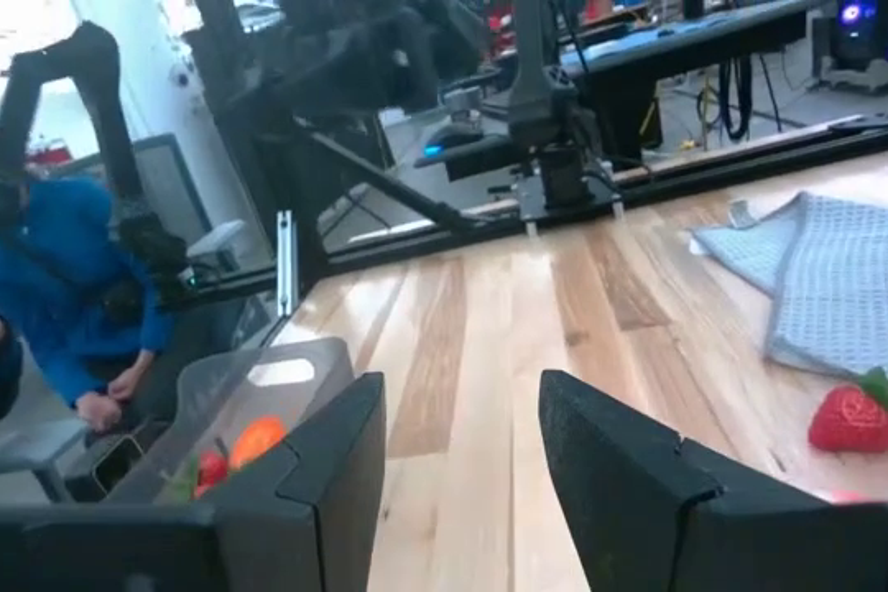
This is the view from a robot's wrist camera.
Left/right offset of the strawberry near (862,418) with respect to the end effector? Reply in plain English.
It's 0.203 metres to the right.
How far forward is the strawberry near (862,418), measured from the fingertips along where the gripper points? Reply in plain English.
Around 0.121 metres forward.
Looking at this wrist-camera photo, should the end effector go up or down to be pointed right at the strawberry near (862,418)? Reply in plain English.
Head down to aim at the strawberry near (862,418).
